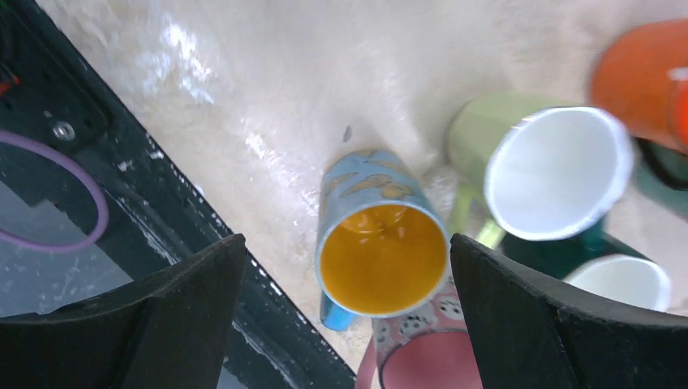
**So that the arms' paths don't cross, which object should the left-hand arm in the image handle, the pink ghost mug or the orange cup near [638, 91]?**
the pink ghost mug

**Which way in the image would the orange cup need to slide to cover the pink ghost mug, left or right?**
left

**If pixel rows were numbered from the bottom of the photo upward, which of the pink ghost mug or the orange cup would sit on a higher-numbered row?**
the orange cup

**Were the photo printed and hung upside down on a wall, which of the pink ghost mug or the orange cup would be seen nearer the floor?**
the orange cup

